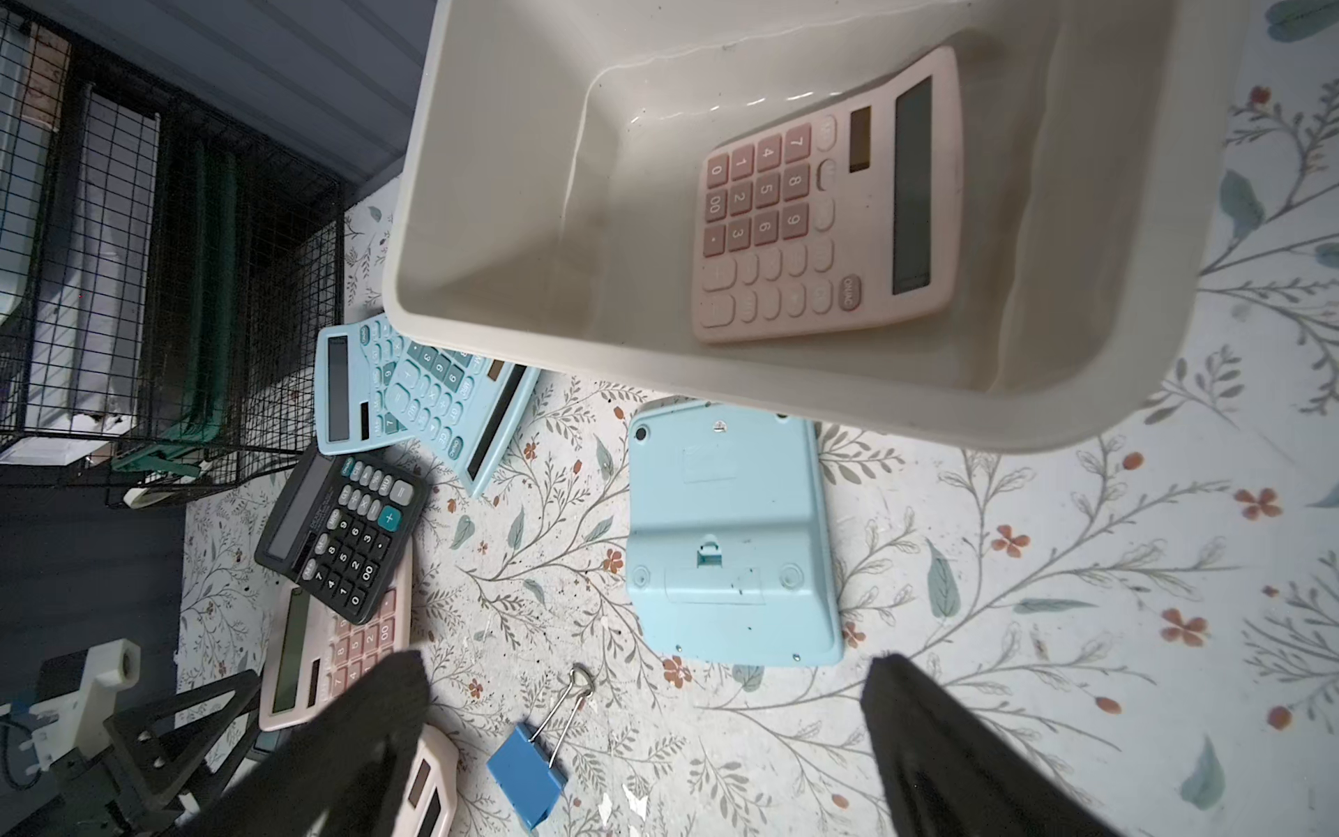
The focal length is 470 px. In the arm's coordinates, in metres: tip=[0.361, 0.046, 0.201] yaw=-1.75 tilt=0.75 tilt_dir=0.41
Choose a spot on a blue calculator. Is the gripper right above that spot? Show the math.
Blue calculator: pixel (731, 536)
Spot straight below the gripper: (801, 560)
Error right in the picture ≈ -0.038 m
Error up in the picture ≈ 0.009 m
Picture right, in the arm's axes = (cos(yaw), sin(yaw)) = (cos(-1.75), sin(-1.75)) = (-0.178, -0.984)
Picture up, in the arm's axes = (-sin(yaw), cos(yaw)) = (0.984, -0.178)
Move = error right × picture right + error up × picture up = -0.038 × (-0.178, -0.984) + 0.009 × (0.984, -0.178) = (0.016, 0.036) m
New position = tip + move = (0.361, 0.046) + (0.016, 0.036) = (0.377, 0.082) m
Length of the move = √(0.016² + 0.036²) = 0.039 m
Lined up (within 0.02 m)? 0.039 ≥ 0.02, so no
